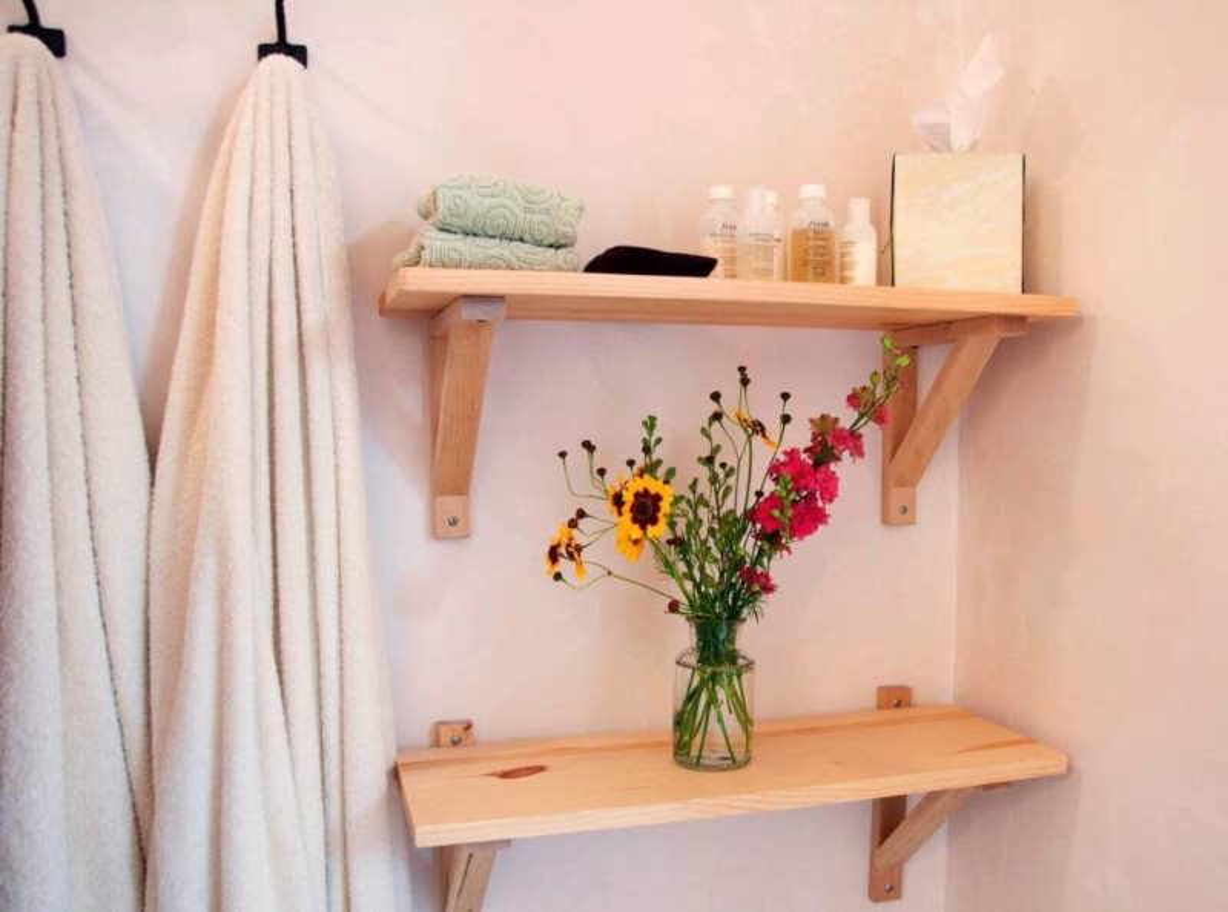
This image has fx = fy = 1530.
1. Actual length of the light wood plank at pixel x=705, y=298, please. (Unit: feet)
2.0 ft
2. how far apart the flower bouquet at pixel x=717, y=539 and the folded green towel at pixel x=484, y=254
(Unit: feet)
1.1 ft
3. Would a ruler show the clear glass jar as wider than 0.1 ft?
Yes
4. Let me know the length of the flower bouquet. (Unit: feet)
1.4 ft
5. How long is the clear glass jar, measured along its longest visible side? (Unit: feet)
0.4 ft
